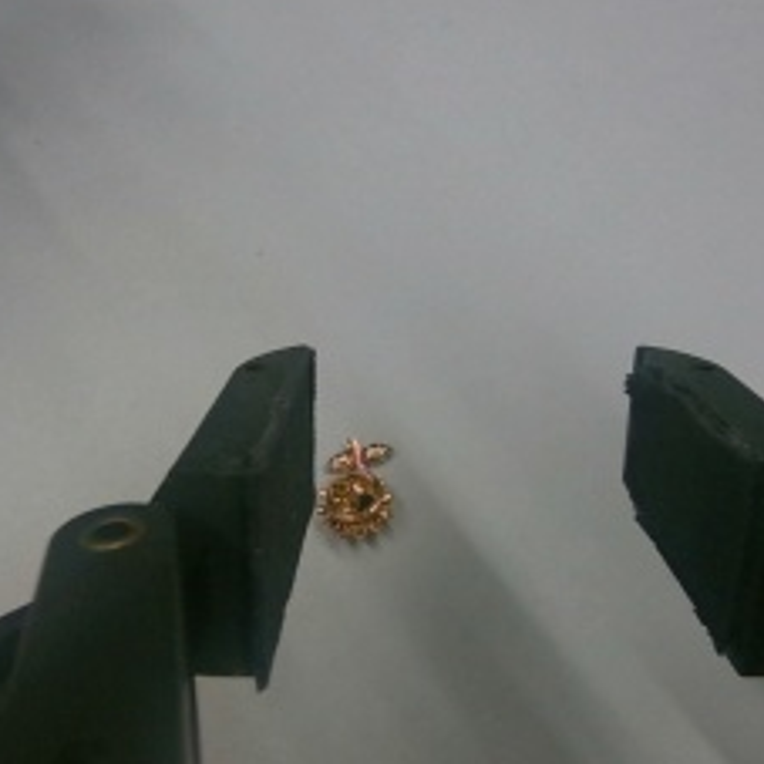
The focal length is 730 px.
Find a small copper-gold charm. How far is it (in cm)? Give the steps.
Location: (355, 499)
Edge pixels: (355, 442), (355, 540)
Span in pixels = 540 - 442 = 98 px
Actual span ≈ 2.0 cm
Depth = focal length · actual span / span in pixels = 730 · 2.0 / 98 = 14.9 cm
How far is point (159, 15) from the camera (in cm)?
22.6
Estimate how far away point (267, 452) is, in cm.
7.6
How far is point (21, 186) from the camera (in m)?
0.188
